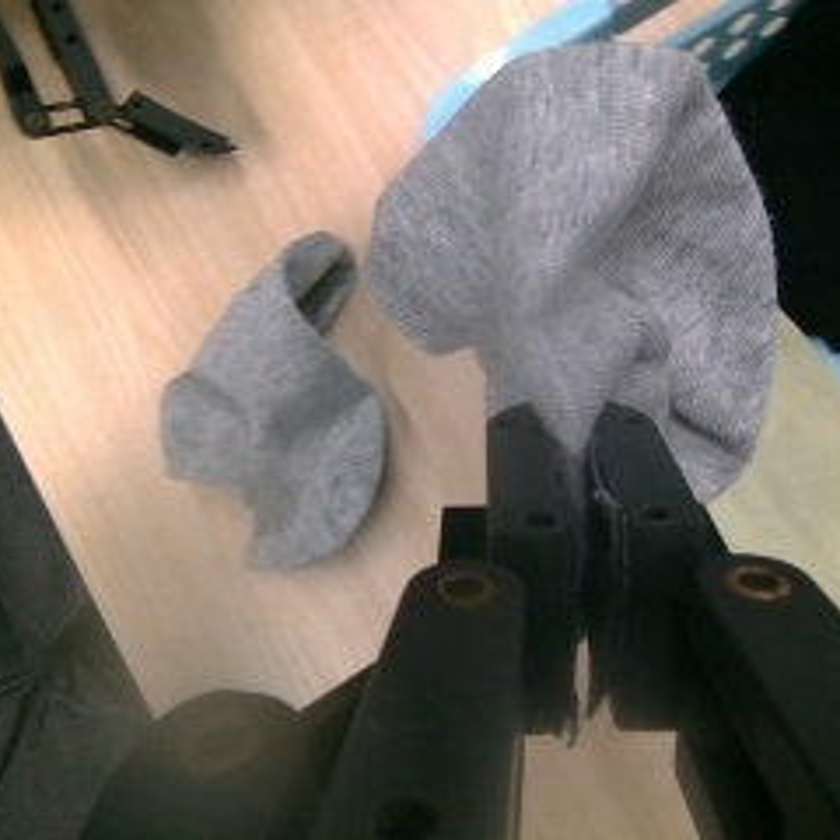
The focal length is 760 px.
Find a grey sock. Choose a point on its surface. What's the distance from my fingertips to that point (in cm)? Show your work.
Where the fingertips would meet: pixel (556, 463), depth ≈ 11.2 cm
Grey sock: pixel (271, 411), depth ≈ 27.6 cm
Ahead = object depth − fingertip depth = 27.6 − 11.2 = 16.4 cm
Right of the fingertips ≈ -9.0 cm
Down from the fingertips ≈ -0.9 cm
Total distance = √(ahead² + right² + down²) = √(16.4² + (-9.0)² + (-0.9)²) = 18.7 cm
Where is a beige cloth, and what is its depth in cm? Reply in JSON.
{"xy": [838, 505], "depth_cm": 26.8}
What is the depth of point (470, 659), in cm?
6.1
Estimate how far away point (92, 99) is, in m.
0.27
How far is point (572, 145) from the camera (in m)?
0.11
